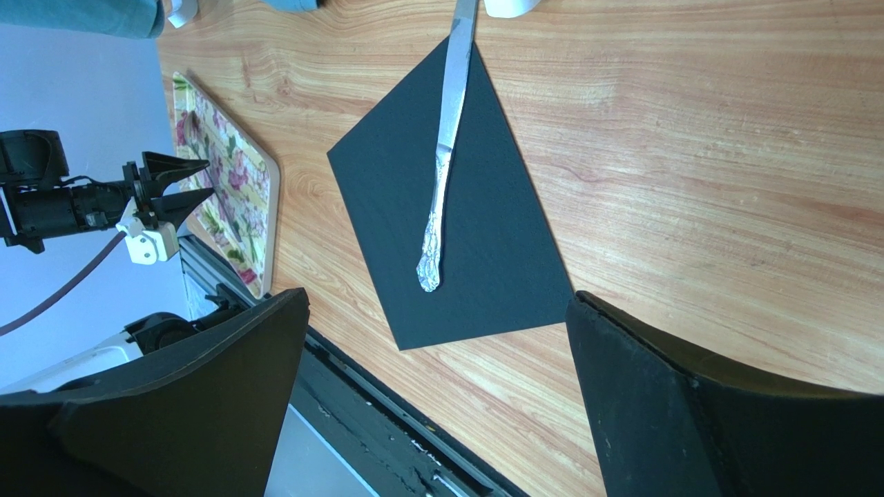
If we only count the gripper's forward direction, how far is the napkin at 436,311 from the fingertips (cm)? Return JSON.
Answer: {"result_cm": 11.0}
